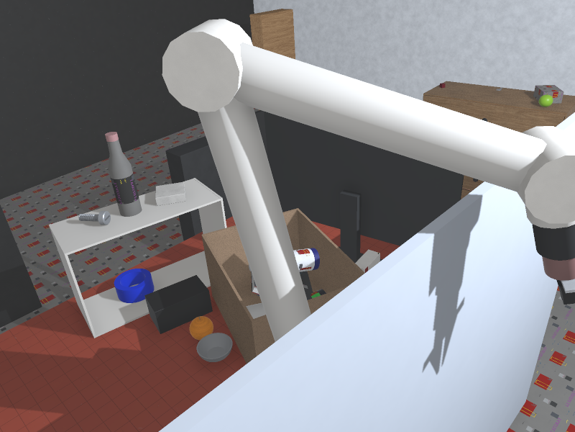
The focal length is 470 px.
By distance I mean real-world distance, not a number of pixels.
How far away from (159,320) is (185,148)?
1300mm

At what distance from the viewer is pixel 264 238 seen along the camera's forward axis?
757mm

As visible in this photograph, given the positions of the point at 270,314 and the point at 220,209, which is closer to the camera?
the point at 270,314

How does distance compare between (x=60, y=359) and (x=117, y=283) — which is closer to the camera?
(x=60, y=359)

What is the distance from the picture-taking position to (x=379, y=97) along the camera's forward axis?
639 millimetres

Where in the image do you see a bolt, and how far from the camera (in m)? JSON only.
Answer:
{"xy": [99, 218], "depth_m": 1.257}

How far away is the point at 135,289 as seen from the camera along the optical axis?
1397 millimetres

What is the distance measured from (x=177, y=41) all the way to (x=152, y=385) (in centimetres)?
85.8

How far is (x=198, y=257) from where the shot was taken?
160.7cm

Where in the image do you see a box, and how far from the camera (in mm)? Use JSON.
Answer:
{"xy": [178, 304], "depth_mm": 1293}

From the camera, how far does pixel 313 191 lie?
1447mm

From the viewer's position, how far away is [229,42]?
612 millimetres

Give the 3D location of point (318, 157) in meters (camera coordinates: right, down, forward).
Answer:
(0.089, -0.171, 1.379)

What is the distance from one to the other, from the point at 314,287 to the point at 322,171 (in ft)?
1.16

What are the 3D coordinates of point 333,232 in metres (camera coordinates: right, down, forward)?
(0.164, 0.061, 1.701)

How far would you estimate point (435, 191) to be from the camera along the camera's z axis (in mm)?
1214

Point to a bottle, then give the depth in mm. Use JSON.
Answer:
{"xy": [122, 178], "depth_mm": 1257}

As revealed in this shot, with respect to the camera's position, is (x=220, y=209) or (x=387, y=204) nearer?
(x=387, y=204)

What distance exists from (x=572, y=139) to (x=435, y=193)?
1.785 ft

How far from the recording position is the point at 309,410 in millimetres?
593
